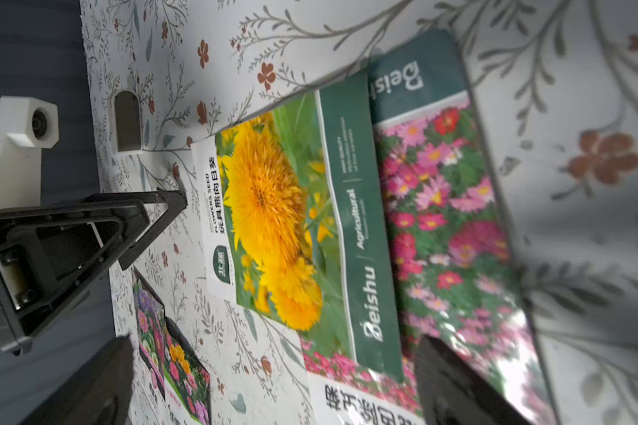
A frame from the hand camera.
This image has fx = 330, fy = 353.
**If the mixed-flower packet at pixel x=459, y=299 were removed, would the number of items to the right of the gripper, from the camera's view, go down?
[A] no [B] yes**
[B] yes

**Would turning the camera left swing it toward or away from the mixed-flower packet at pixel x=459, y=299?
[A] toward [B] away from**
[B] away from

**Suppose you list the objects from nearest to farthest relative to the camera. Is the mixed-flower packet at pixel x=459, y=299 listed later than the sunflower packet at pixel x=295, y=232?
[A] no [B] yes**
[A] no

